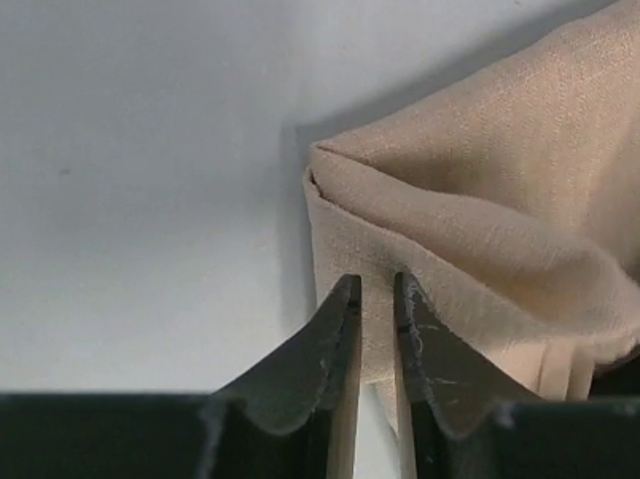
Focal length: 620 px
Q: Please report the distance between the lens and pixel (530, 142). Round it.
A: Roughly 7 inches.
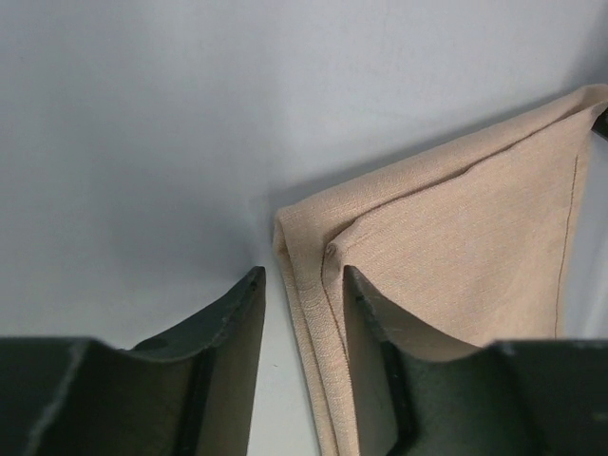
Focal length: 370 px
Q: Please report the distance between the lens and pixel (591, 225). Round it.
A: Roughly 12 inches.
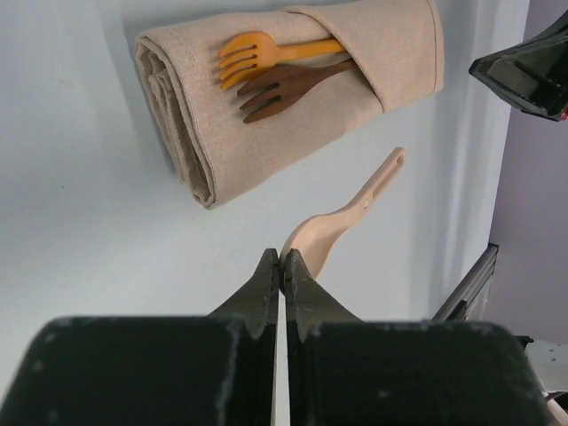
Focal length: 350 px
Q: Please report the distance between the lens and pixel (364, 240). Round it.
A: Roughly 14 inches.
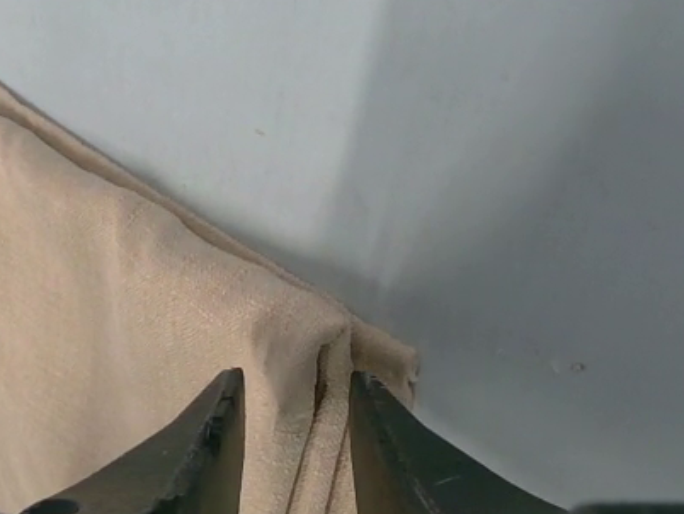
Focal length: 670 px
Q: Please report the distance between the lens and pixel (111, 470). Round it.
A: Roughly 3 inches.
